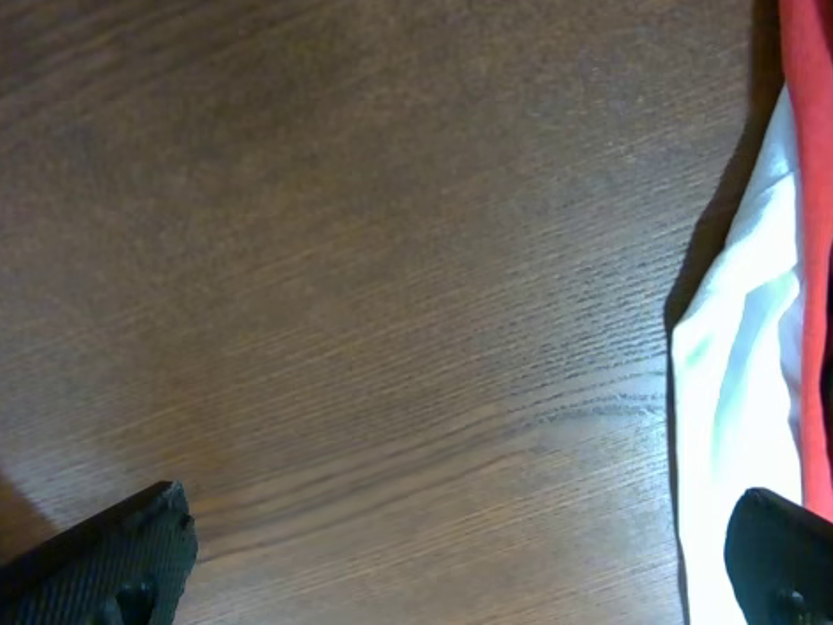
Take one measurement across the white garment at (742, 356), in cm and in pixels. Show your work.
Real size ≈ 4.7 cm
Edge pixels: (671, 355), (800, 357)
Size in pixels = sqrt((800 - 671)^2 + (357 - 355)^2) = 129 px
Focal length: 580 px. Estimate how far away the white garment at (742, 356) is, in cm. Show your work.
Depth = focal length * real size / size in pixels = 580 * 4.7 / 129 = 21.1 cm
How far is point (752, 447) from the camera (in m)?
0.228
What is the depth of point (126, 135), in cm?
18.8
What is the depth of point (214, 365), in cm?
21.3
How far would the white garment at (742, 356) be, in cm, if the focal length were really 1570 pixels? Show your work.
Depth = focal length * real size / size in pixels = 1570 * 4.7 / 129 = 57.2 cm
